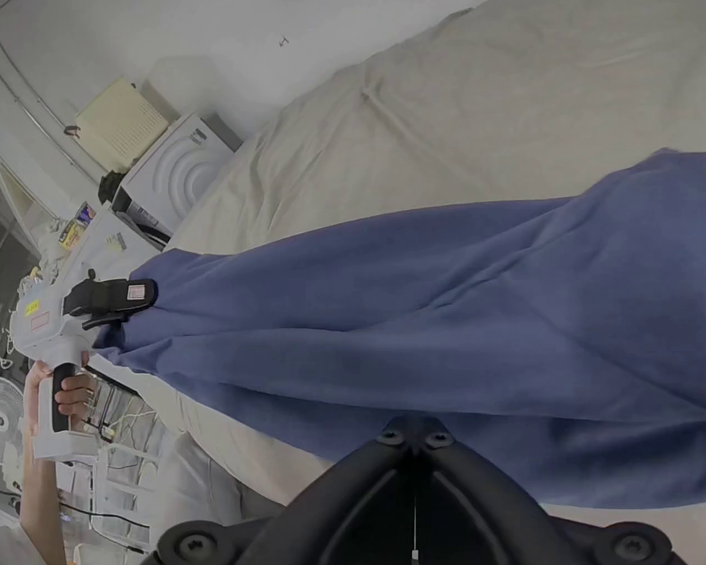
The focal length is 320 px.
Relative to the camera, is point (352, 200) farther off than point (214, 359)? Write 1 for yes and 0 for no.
1
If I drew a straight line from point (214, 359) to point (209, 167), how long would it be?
58.4 in.
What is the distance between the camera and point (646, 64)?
6.1 in.
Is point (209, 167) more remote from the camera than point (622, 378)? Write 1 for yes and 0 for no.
1
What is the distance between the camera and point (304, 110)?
34.0 in.
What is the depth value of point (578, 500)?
3.6 in.
